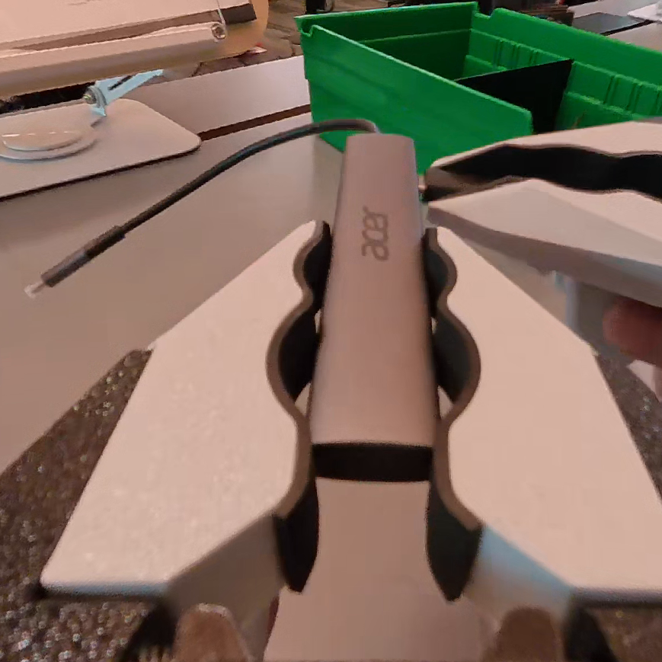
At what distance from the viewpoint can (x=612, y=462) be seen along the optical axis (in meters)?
0.076

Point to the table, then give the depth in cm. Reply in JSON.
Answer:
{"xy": [21, 357], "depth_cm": 32.6}

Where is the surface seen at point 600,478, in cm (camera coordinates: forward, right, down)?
(7.4, 3.4, 1.8)

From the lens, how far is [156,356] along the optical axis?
0.097 meters

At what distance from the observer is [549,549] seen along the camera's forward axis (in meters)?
0.067

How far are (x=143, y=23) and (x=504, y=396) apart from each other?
1.465 ft

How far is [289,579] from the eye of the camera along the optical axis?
8.1 centimetres

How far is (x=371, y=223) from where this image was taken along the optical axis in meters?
0.139

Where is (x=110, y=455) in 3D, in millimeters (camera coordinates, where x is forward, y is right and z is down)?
(81, -27, 15)

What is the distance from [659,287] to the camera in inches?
5.47

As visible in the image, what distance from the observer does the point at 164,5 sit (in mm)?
446

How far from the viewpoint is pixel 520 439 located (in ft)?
0.262
